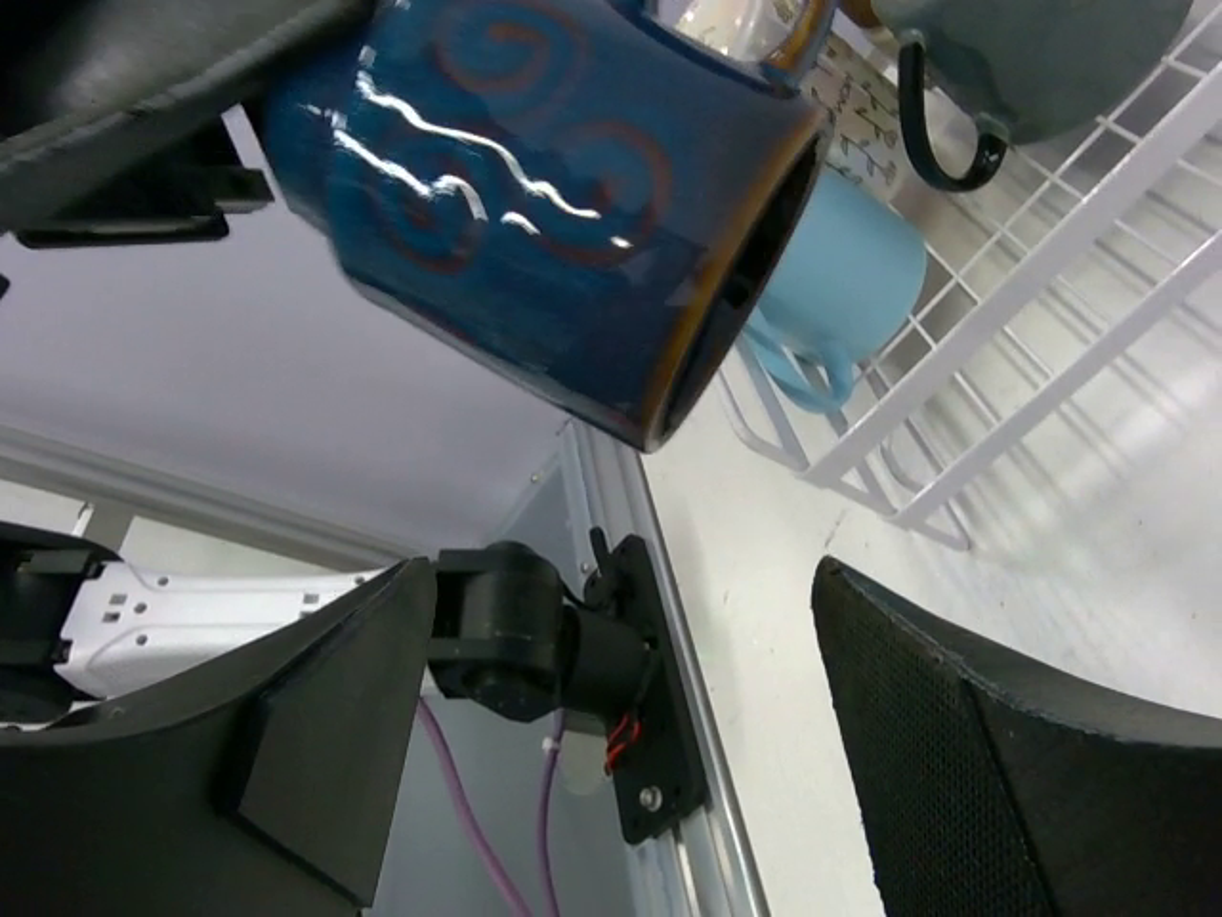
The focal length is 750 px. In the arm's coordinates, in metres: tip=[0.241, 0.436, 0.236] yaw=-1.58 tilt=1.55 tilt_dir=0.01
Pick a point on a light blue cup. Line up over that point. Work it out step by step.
Light blue cup: pixel (842, 291)
Going straight down, the gripper lands at: (1143, 758)
Offset right in the picture ≈ -0.009 m
Offset up in the picture ≈ 0.186 m
Picture right, in the arm's axes = (cos(yaw), sin(yaw)) = (cos(-1.58), sin(-1.58)) = (-0.009, -1.000)
Picture up, in the arm's axes = (-sin(yaw), cos(yaw)) = (1.000, -0.009)
Move = offset right * picture right + offset up * picture up = -0.009 * (-0.009, -1.000) + 0.186 * (1.000, -0.009) = (0.186, 0.007) m
Goal = tip + move = (0.241, 0.436) + (0.186, 0.007) = (0.427, 0.443) m
Length of the move = sqrt(0.186^2 + 0.007^2) = 0.186 m
Lined up to begin with (within 0.02 m)? 0.186 >= 0.02, so no
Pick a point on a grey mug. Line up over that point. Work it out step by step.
Grey mug: pixel (1033, 67)
Going straight down, the gripper lands at: (1143, 758)
Offset right in the picture ≈ 0.093 m (as if seen from straight overhead; perspective puts the point's pixel left of the landing spot)
Offset up in the picture ≈ 0.221 m
Picture right, in the arm's axes = (cos(yaw), sin(yaw)) = (cos(-1.58), sin(-1.58)) = (-0.009, -1.000)
Picture up, in the arm's axes = (-sin(yaw), cos(yaw)) = (1.000, -0.009)
Move = offset right * picture right + offset up * picture up = 0.093 * (-0.009, -1.000) + 0.221 * (1.000, -0.009) = (0.220, -0.095) m
Goal = tip + move = (0.241, 0.436) + (0.220, -0.095) = (0.461, 0.341) m
Length of the move = sqrt(0.220^2 + (-0.095)^2) = 0.240 m
Lined up to begin with (within 0.02 m)? 0.240 >= 0.02, so no
